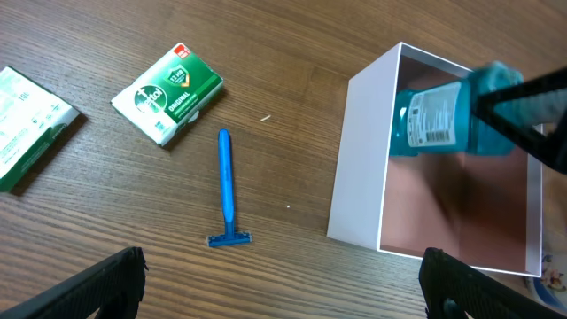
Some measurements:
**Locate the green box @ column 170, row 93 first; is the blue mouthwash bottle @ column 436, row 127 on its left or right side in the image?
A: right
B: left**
A

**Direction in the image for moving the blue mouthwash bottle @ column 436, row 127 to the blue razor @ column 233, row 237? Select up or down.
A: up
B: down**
B

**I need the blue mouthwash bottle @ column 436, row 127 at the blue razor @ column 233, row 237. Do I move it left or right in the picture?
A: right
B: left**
B

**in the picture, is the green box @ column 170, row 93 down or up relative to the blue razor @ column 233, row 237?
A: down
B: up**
B

